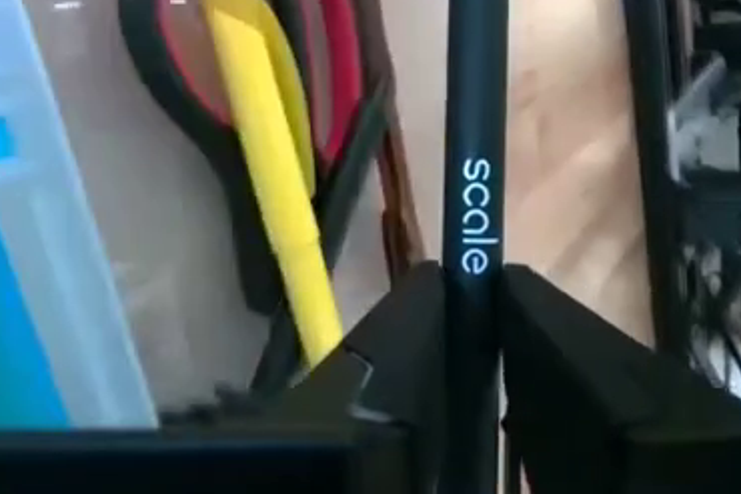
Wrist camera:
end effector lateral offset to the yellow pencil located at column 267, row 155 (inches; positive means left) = 1.7
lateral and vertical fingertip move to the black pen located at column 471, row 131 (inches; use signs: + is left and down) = 0.0, -1.1
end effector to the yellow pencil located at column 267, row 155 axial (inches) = 1.8
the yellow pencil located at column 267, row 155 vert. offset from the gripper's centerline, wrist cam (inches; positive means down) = -0.4
